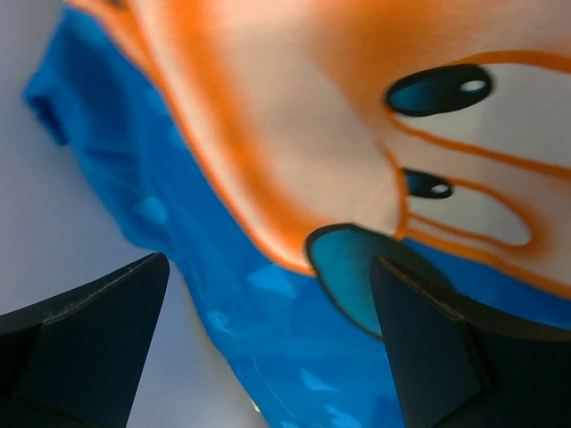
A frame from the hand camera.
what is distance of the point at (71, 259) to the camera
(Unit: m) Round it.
0.23 m
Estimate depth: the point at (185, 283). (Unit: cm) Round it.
31 cm
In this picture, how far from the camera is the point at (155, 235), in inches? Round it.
10 in
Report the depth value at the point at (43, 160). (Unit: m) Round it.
0.21 m
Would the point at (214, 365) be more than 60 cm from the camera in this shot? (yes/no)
no
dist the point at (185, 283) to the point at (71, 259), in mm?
98 mm
